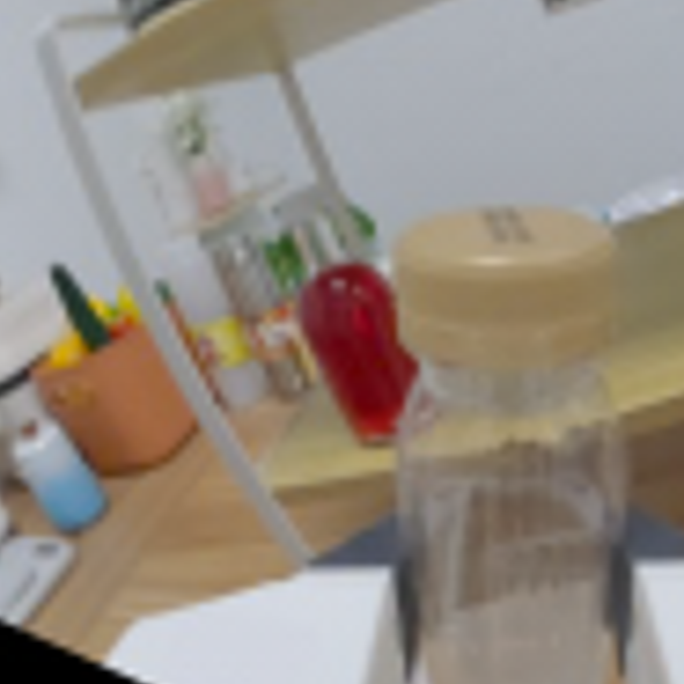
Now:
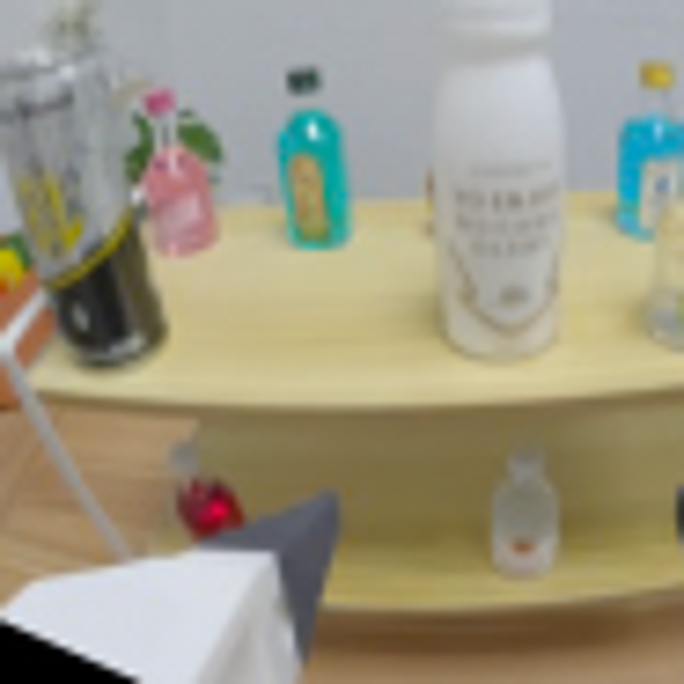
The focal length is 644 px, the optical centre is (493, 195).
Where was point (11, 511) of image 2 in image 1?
[139, 560]
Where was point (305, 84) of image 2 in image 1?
out of view
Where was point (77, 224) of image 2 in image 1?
out of view
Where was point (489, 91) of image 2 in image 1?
out of view
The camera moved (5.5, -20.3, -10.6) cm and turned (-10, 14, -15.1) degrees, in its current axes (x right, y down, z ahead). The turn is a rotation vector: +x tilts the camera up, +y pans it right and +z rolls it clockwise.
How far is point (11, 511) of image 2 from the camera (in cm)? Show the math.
In image 1: (139, 560)
Lens distortion: too large to triangulate
Depth ≈ 48.8 cm
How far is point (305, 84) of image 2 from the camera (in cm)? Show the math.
In image 1: out of view, so can't triangulate
Depth ≈ 33.4 cm
